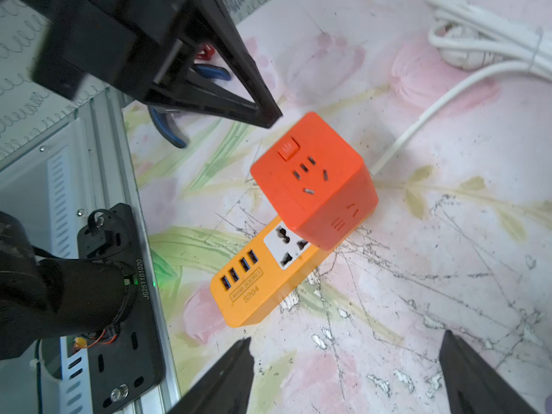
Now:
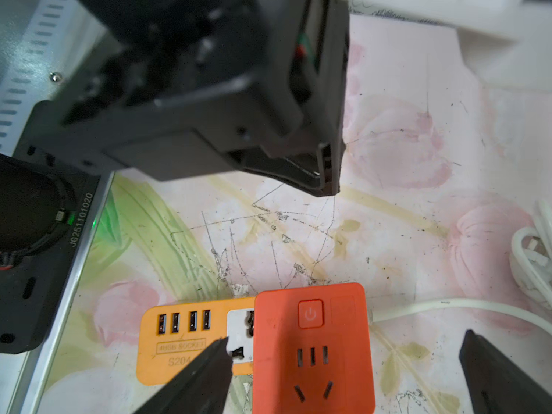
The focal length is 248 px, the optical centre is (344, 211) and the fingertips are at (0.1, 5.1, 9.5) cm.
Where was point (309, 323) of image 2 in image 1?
[289, 152]
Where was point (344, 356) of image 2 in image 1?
[325, 153]
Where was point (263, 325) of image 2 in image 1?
[264, 178]
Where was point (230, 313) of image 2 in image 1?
[265, 239]
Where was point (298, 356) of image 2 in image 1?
[295, 175]
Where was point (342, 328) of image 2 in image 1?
[314, 139]
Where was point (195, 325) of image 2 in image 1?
[247, 265]
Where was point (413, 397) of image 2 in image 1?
[444, 202]
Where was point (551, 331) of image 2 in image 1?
[503, 67]
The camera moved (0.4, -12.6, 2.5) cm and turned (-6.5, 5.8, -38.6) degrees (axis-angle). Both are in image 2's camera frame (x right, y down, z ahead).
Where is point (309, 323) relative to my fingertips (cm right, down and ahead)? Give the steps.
Same point in image 1: (289, 152)
Lens distortion: small
With the camera's turn undone = (289, 152) rotated by (6.5, -5.8, 38.6) degrees = (323, 90)
Shift in y = 90 - 323 = -233 px
Pixels from centre = 90 - 211 = -121 px
Depth = (focal length · move down - pixels from centre · move ahead) / shift = (248 · (-12.6) - (-121) · 2.5) / (-233) = (-3124.8 - (-302.5)) / (-233) = -2822.3 / (-233) = 12.1 cm
Right of the camera ≈ -1.7 cm
Down from the camera ≈ 5.1 cm
Offset = (right, down, depth) - fingertips = (-1.7, 5.1, 12.1) - (0.1, 5.1, 9.5) = (-1.8, 0.0, 2.6) cm
Between the fingers? no
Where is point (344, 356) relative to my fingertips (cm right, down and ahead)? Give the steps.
Same point in image 1: (325, 153)
Lens distortion: small
With the camera's turn undone = (325, 153) rotated by (6.5, -5.8, 38.6) degrees = (352, 117)
Shift in y = 117 - 356 = -239 px
Pixels from centre = 117 - 211 = -94 px
Depth = (focal length · move down - pixels from centre · move ahead) / shift = (248 · (-12.6) - (-94) · 2.5) / (-239) = (-3124.8 - (-235)) / (-239) = -2889.8 / (-239) = 12.1 cm
Right of the camera ≈ 0.0 cm
Down from the camera ≈ 6.6 cm
Offset = (right, down, depth) - fingertips = (0.0, 6.6, 12.1) - (0.1, 5.1, 9.5) = (-0.1, 1.5, 2.6) cm
Between the fingers? no
